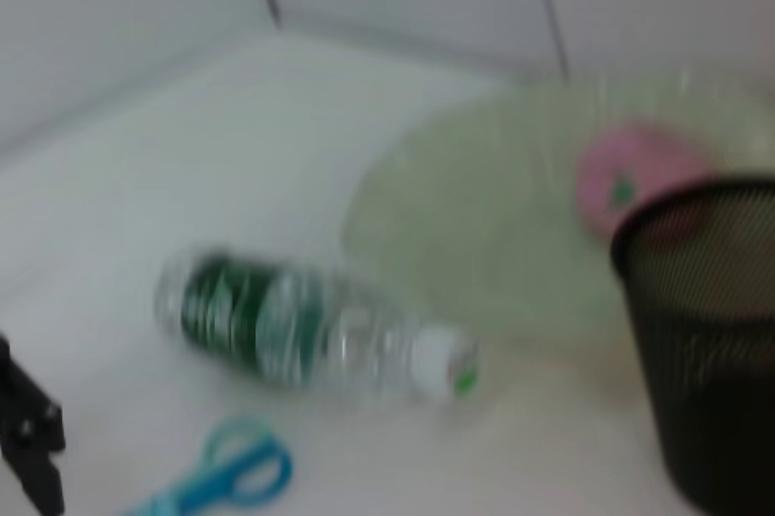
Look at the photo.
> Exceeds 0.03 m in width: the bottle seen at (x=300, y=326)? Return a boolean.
True
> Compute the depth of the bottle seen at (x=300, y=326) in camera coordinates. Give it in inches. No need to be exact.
18 in, roughly.
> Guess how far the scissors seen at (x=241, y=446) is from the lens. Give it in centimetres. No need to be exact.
Roughly 48 cm.
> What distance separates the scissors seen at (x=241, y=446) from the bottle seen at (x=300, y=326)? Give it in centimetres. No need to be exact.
Estimated: 7 cm.
